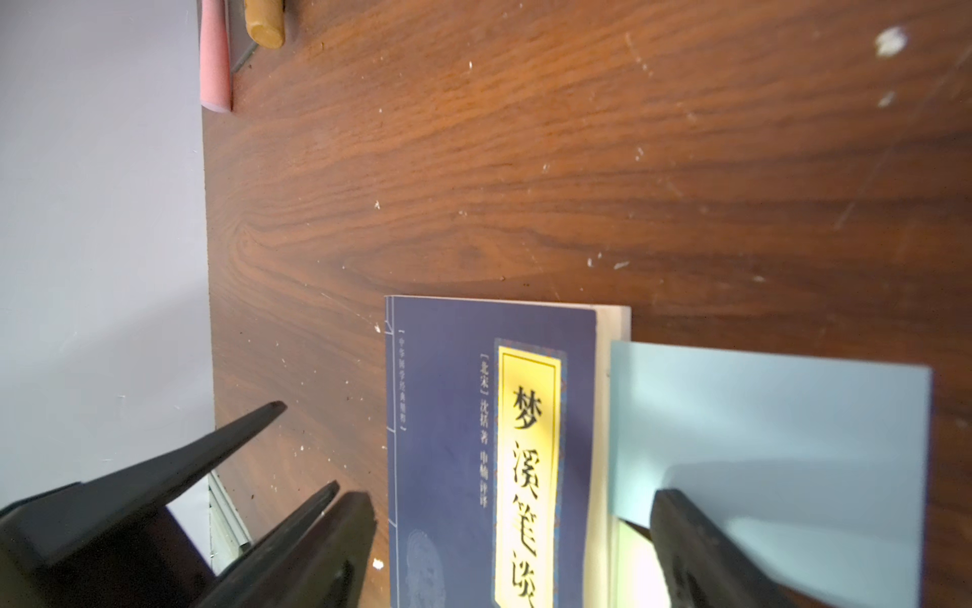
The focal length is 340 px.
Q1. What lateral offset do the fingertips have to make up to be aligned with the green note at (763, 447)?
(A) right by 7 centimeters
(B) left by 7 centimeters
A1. A

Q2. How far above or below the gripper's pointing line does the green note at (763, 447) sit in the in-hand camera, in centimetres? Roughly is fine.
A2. up by 2 centimeters

